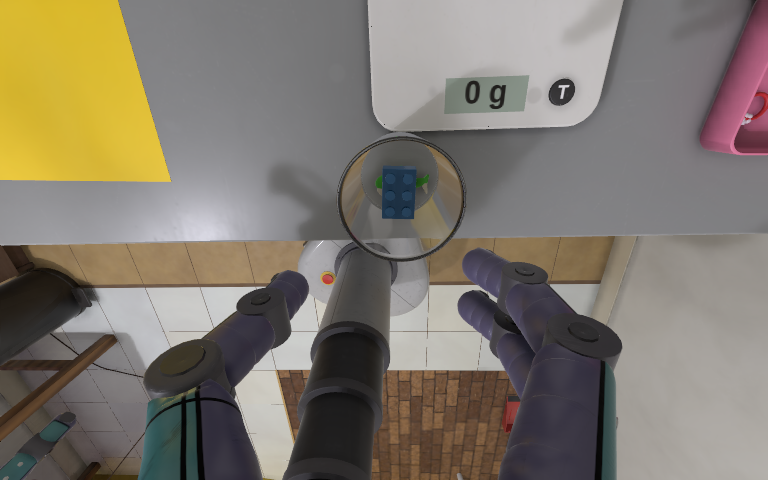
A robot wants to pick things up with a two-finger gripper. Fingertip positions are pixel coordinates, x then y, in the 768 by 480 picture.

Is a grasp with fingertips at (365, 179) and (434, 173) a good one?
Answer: No

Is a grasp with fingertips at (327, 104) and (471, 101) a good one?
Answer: No

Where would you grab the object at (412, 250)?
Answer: [[347, 180], [452, 172]]

